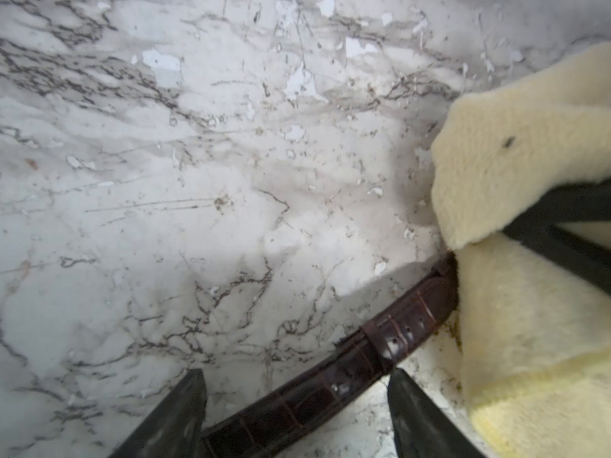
State the lateral offset of the brown leather strap at (378, 345) with respect to the gripper tips.
(A) left 3.4 centimetres (B) right 3.4 centimetres
B

How far above or below the gripper's pointing line does the brown leather strap at (378, 345) sit in the in-hand camera? Measure in cm.
up 0.6 centimetres

How far is the brown leather strap at (378, 345) in front of your fingers, counting only the direction they point? Measure in cm.
1.0 centimetres

